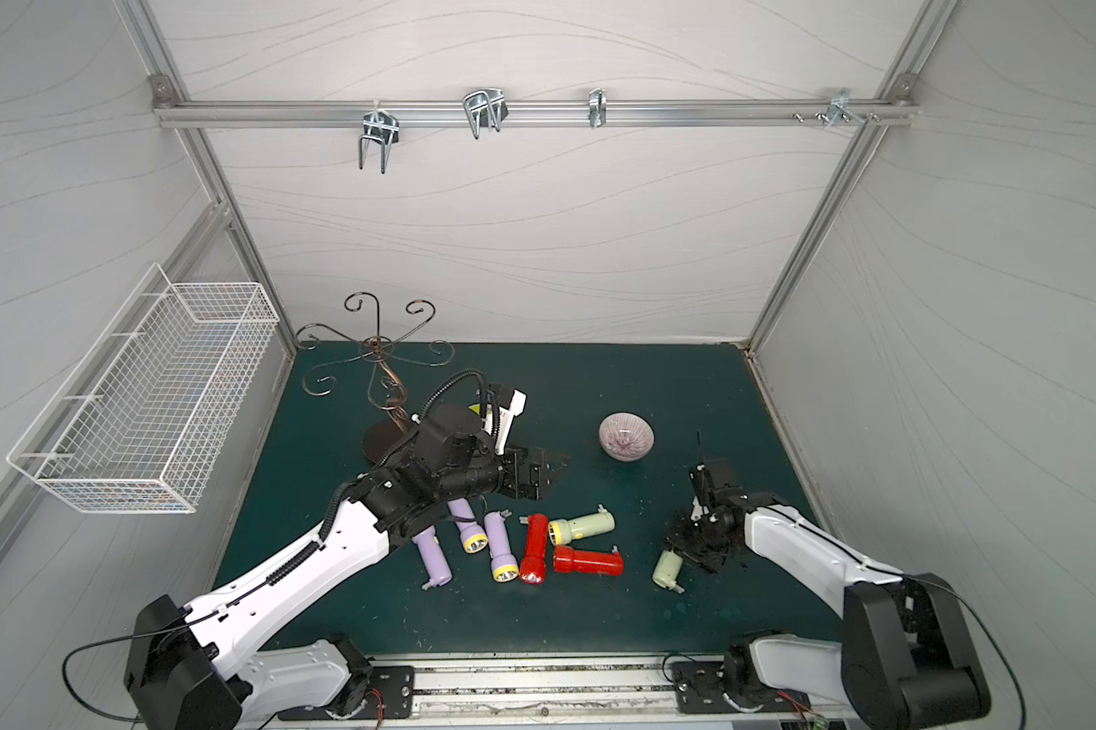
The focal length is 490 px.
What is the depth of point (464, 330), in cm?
123.8
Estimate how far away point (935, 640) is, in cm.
45.4
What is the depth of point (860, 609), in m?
0.436
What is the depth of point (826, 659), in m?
0.516
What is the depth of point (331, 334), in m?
0.800
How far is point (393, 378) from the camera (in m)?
0.831
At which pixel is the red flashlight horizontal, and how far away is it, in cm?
(582, 563), 85.0 cm
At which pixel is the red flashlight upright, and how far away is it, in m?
(534, 566), 0.857 m
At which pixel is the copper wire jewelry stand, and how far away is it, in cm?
(386, 444), 101.9 cm
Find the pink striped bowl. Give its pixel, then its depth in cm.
(628, 437), 104.6 cm
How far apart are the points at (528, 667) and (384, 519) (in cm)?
44.7
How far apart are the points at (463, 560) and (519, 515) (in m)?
0.131
